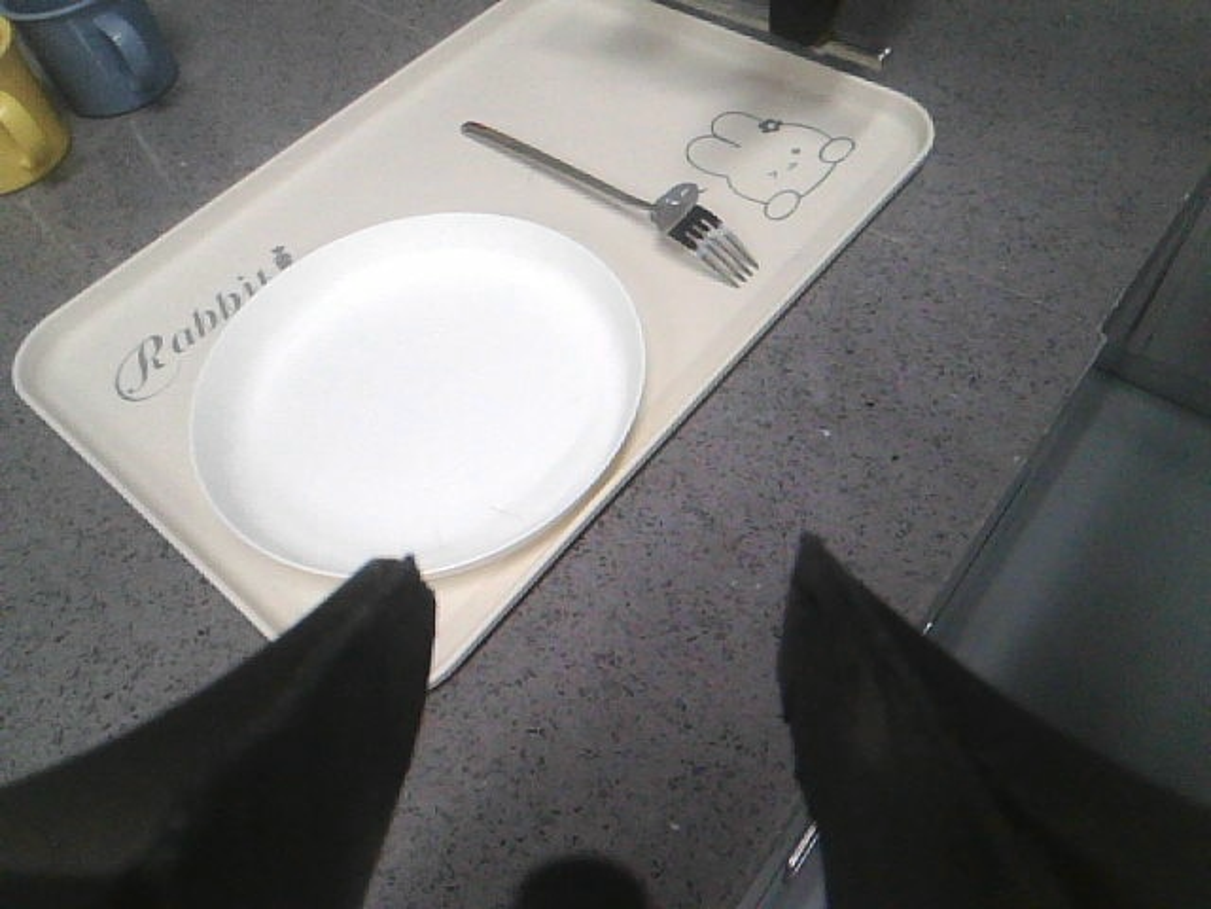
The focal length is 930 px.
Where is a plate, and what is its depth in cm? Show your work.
Position in the image: (426, 389)
Endpoints: (195, 393), (640, 393)
Size in the image = 640 - 195 = 445 px
True size ~ 18.1 cm
Distance from the camera = focal length * true size / size in the image = 930 * 18.1 / 445 = 37.8 cm
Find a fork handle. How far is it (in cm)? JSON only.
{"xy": [477, 131], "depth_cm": 49.2}
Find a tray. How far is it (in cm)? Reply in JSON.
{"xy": [636, 89], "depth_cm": 50.2}
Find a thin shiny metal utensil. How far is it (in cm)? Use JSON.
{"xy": [674, 213], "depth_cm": 42.6}
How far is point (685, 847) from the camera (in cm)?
28.3
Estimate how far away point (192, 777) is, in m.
0.070
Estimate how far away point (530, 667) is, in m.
0.321
